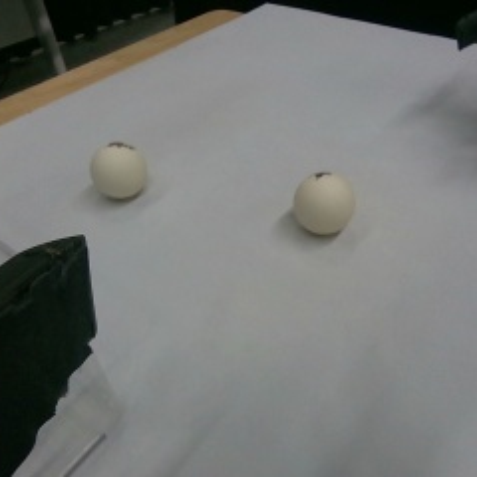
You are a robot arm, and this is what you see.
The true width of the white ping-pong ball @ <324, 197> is 38 mm.
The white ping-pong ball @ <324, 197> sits 264 mm from the camera.
